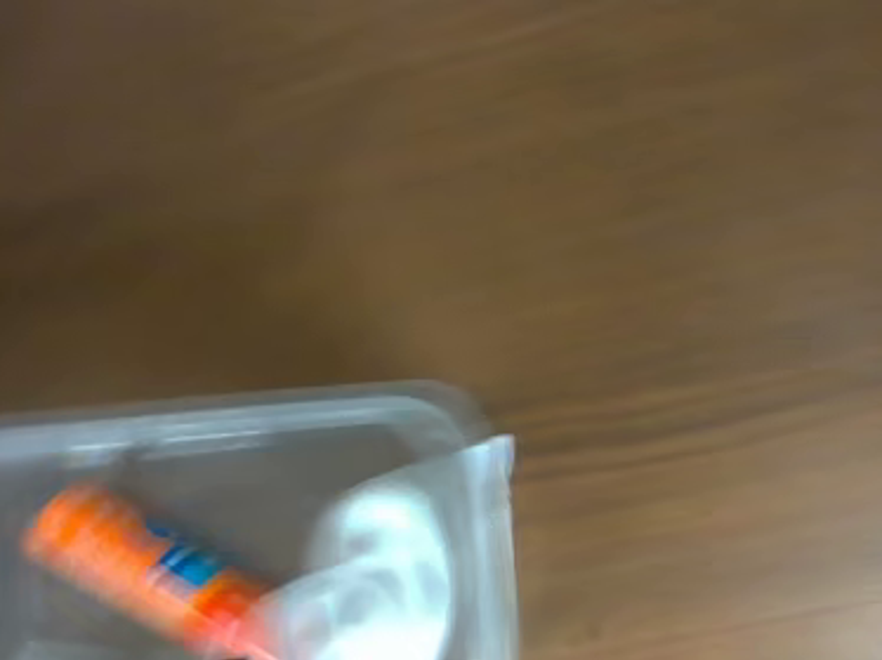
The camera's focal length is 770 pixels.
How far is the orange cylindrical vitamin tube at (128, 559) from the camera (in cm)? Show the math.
Actual size ~ 10.7 cm
Edge pixels: (46, 509), (270, 646)
Size in the image = sqrt((270 - 46)**2 + (646 - 509)**2) = 263 px
Depth = focal length * actual size / size in the image = 770 * 10.7 / 263 = 31.3 cm
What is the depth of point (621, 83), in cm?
30.0
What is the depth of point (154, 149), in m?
0.316
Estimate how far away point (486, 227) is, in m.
0.307
